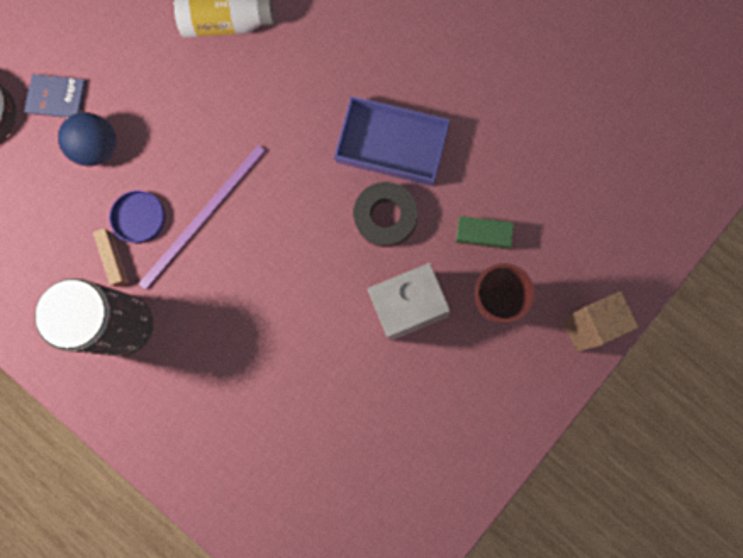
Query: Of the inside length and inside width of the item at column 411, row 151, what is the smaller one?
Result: 6.5 cm
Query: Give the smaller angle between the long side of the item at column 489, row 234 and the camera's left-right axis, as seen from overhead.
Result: 8 degrees
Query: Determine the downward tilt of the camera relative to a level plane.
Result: 81 degrees
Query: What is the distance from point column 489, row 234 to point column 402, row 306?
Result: 12.3 cm
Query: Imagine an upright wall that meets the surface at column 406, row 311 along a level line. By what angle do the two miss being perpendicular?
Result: 0 degrees
